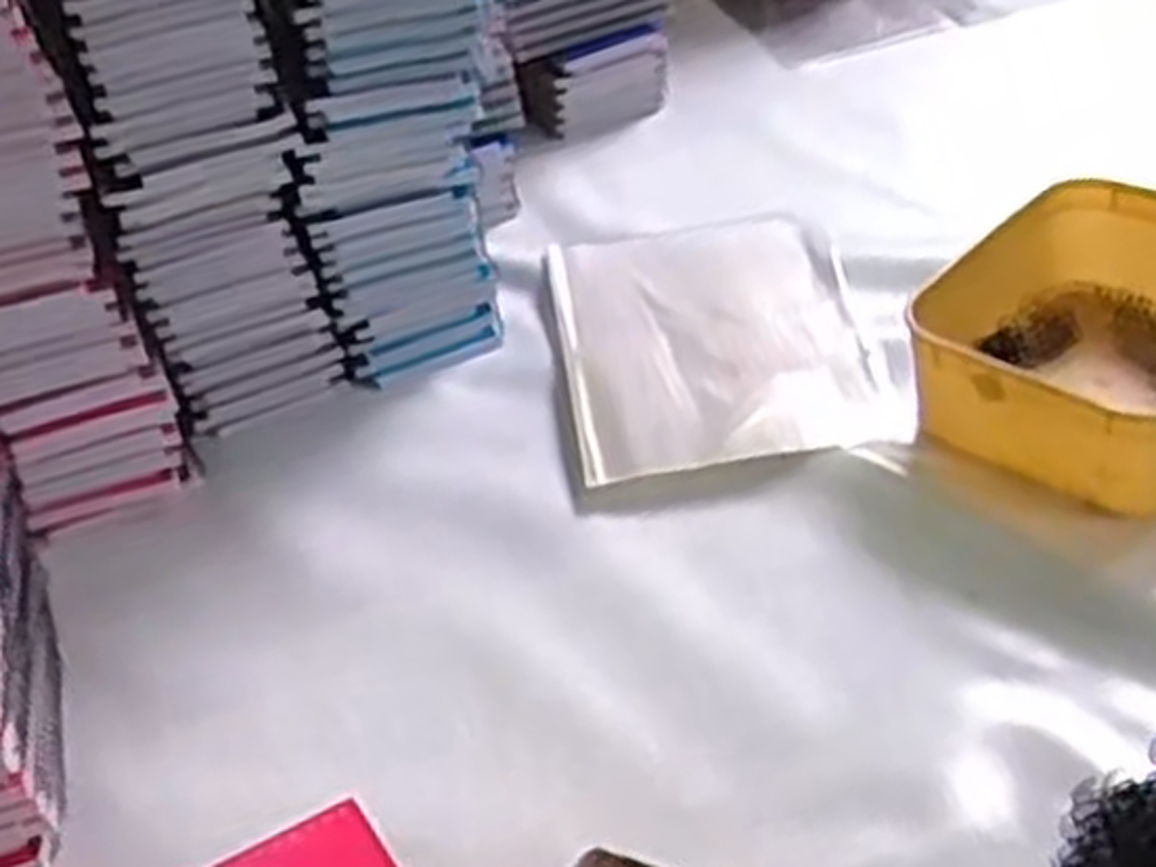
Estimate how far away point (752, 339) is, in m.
0.89
